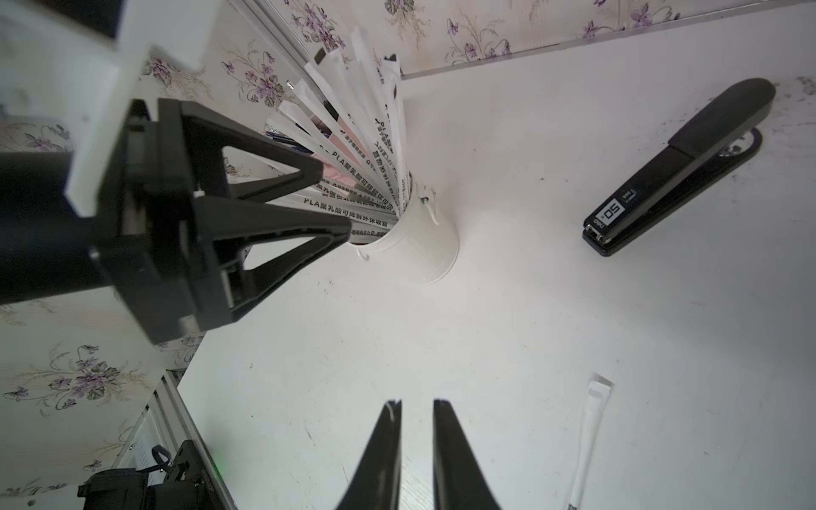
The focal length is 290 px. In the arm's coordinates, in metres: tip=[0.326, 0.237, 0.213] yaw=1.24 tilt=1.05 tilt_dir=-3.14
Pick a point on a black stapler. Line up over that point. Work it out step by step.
Black stapler: pixel (718, 140)
Spot straight below the gripper: (530, 420)
Offset right in the image: about 0.175 m
Offset up in the image: about 0.170 m
Image right, in the arm's axes = (cos(yaw), sin(yaw)) = (cos(1.24), sin(1.24)) = (0.325, 0.946)
Image up, in the arm's axes = (-sin(yaw), cos(yaw)) = (-0.946, 0.325)
Move = offset right * image right + offset up * image up = 0.175 * (0.325, 0.946) + 0.170 * (-0.946, 0.325) = (-0.104, 0.221) m
Goal = tip + move = (0.326, 0.237) + (-0.104, 0.221) = (0.222, 0.458) m
Length of the move = sqrt((-0.104)^2 + 0.221^2) = 0.244 m
Lined up before moving (within 0.02 m)? 0.244 >= 0.02, so no
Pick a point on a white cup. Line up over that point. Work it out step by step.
White cup: pixel (417, 250)
Spot straight below the gripper: (530, 420)
Offset right in the image: about -0.068 m
Offset up in the image: about 0.139 m
Image right, in the arm's axes = (cos(yaw), sin(yaw)) = (cos(1.24), sin(1.24)) = (0.325, 0.946)
Image up, in the arm's axes = (-sin(yaw), cos(yaw)) = (-0.946, 0.325)
Move = offset right * image right + offset up * image up = -0.068 * (0.325, 0.946) + 0.139 * (-0.946, 0.325) = (-0.154, -0.019) m
Goal = tip + move = (0.326, 0.237) + (-0.154, -0.019) = (0.172, 0.218) m
Length of the move = sqrt((-0.154)^2 + (-0.019)^2) = 0.155 m
Lined up before moving (within 0.02 m)? 0.155 >= 0.02, so no
